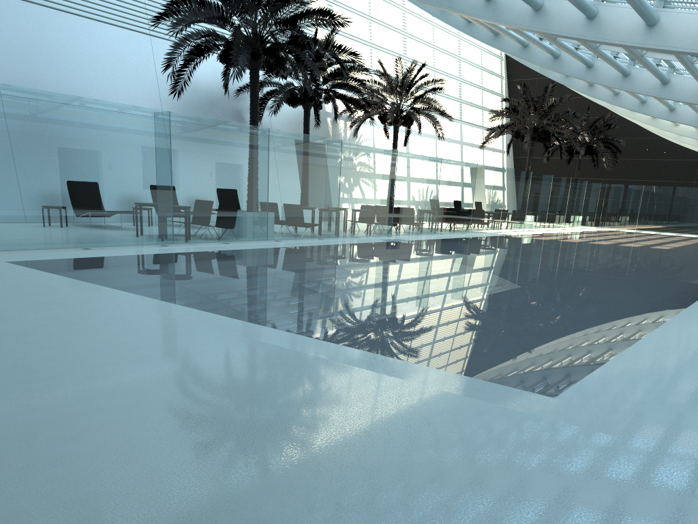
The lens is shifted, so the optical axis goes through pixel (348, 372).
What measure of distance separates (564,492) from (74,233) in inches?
422

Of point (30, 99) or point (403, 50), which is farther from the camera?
point (403, 50)

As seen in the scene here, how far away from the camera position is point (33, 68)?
634 inches

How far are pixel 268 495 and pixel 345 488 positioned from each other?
1.18 ft

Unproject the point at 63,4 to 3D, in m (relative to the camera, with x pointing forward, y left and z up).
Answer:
(16.72, 8.05, 10.35)

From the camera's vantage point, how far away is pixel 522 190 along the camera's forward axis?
26947 millimetres

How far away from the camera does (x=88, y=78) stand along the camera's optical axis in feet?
56.8

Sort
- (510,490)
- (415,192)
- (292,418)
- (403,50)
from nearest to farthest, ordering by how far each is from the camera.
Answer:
1. (510,490)
2. (292,418)
3. (415,192)
4. (403,50)

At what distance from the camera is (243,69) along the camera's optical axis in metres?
13.3

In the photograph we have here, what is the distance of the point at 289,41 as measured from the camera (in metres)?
14.2

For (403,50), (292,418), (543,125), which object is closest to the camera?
(292,418)

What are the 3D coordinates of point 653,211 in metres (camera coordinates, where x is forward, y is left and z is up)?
(35.77, -18.32, 9.71)

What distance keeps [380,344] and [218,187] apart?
9.36m

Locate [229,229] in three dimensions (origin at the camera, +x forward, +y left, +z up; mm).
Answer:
(13955, 2809, 3357)

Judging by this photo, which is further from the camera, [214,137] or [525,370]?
[214,137]

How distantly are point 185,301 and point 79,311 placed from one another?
134cm

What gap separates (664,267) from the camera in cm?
1477

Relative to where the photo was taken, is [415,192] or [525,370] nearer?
[525,370]

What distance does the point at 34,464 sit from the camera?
2791 millimetres

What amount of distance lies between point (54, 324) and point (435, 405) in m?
3.65

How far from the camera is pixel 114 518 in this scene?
2395 millimetres

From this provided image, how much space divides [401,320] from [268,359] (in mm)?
2394

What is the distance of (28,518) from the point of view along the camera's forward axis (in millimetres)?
2355
